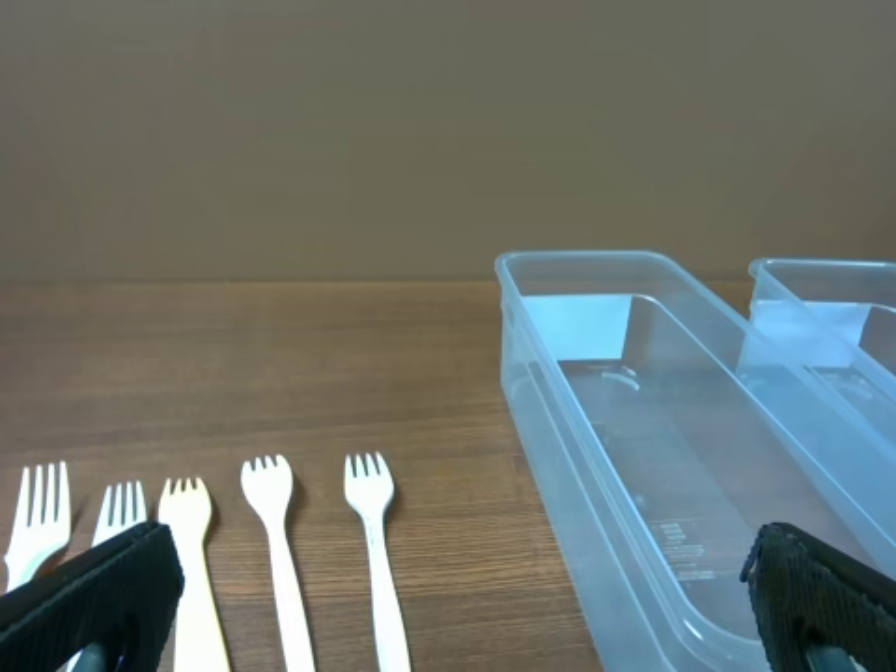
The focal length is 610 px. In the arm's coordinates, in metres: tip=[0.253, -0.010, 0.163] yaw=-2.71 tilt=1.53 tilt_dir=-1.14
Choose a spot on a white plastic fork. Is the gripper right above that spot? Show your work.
White plastic fork: at (43, 514)
Going straight down, the gripper lands: below the picture
Gap right in the picture ≈ -0.225 m
Gap up in the picture ≈ 0.176 m
Picture right, in the arm's axes = (cos(yaw), sin(yaw)) = (cos(-2.71), sin(-2.71)) = (-0.908, -0.418)
Picture up, in the arm's axes = (-sin(yaw), cos(yaw)) = (0.418, -0.908)
Move = gap right × picture right + gap up × picture up = -0.225 × (-0.908, -0.418) + 0.176 × (0.418, -0.908) = (0.278, -0.066) m
Target = tip + move = (0.253, -0.010) + (0.278, -0.066) = (0.531, -0.076) m
Distance to move = √(0.278² + (-0.066)²) = 0.286 m
Lined up (within 0.02 m)? 0.286 ≥ 0.02, so no
